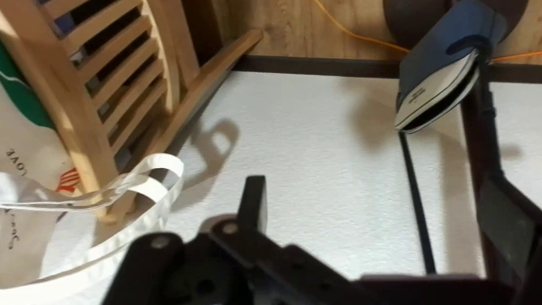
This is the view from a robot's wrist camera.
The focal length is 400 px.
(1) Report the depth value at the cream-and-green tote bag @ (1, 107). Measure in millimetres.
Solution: It's about 482 millimetres away.
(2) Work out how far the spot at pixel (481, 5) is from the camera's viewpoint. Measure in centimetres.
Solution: It's roughly 60.4 centimetres from the lens.
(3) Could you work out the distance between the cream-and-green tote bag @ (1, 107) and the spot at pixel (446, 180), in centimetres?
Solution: 77.4 centimetres or so.
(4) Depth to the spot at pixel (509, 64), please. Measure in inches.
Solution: About 46.4 inches from the camera.
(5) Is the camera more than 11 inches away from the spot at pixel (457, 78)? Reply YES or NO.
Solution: YES.
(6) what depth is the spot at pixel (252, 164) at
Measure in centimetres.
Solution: About 93.5 centimetres from the camera.
